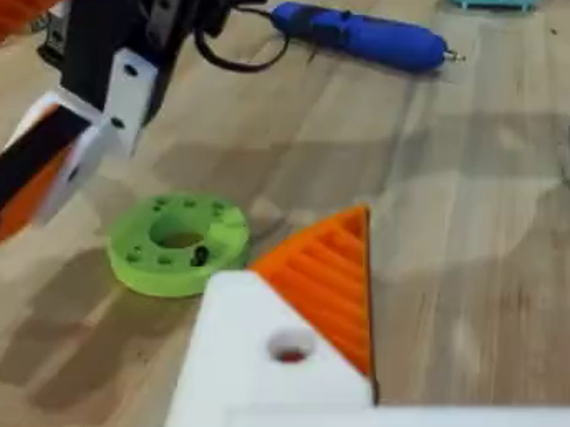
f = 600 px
Is point (567,169) set back farther from the camera than point (135,323)? Reply YES or NO.
Answer:
YES
How far into the scene is point (507,225), counting from the camera, in cm? A rough figure will do.
Answer:
Its depth is about 43 centimetres.
Point (547,348) or point (256,116), farther from camera?
Answer:
Point (256,116) is further away.
